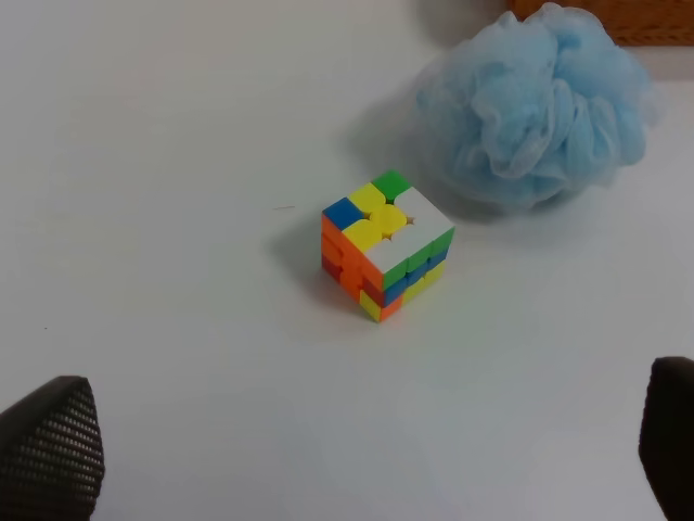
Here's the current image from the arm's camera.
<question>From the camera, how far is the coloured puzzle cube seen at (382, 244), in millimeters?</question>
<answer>285 mm.</answer>
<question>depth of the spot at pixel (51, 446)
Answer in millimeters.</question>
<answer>104 mm.</answer>
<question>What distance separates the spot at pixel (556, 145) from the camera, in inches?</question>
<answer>11.8 in.</answer>
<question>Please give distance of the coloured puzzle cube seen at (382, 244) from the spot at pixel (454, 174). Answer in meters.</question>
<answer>0.075 m.</answer>
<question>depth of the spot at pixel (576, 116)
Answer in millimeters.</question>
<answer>296 mm.</answer>
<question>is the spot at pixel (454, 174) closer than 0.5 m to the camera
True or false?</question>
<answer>True.</answer>
